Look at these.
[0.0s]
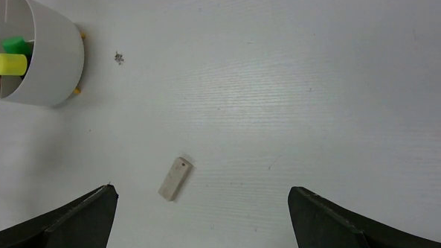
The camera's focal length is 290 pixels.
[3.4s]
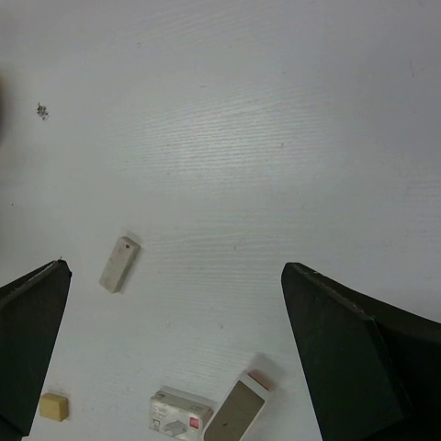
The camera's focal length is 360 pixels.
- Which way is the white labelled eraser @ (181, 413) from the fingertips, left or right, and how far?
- 0.3 inches to the right
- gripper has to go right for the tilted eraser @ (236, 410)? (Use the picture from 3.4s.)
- yes
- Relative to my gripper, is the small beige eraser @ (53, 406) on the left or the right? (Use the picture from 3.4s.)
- left
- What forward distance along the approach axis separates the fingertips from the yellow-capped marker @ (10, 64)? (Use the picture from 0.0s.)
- about 8.9 inches
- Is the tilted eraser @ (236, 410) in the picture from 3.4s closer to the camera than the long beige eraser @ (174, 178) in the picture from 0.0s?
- yes
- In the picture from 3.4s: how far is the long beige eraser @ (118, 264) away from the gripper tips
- about 8.1 inches
